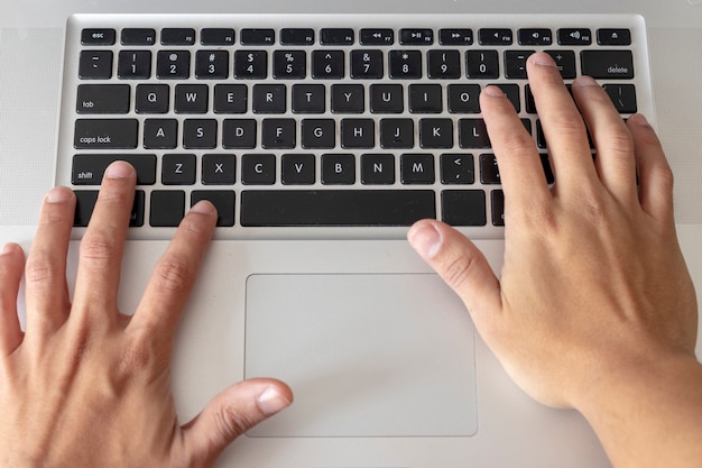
<question>What would a ruler say the trackpad is, lengthwise?</question>
<answer>10.7 cm</answer>
<question>Whats the length of the black key near 338,208</question>
<answer>9.2 cm</answer>
<question>Estimate how far from the lens the laptop keyboard is.</question>
<answer>48.4 cm</answer>
<question>Can u tell how long the function key row near 350,37 is</question>
<answer>27.1 cm</answer>
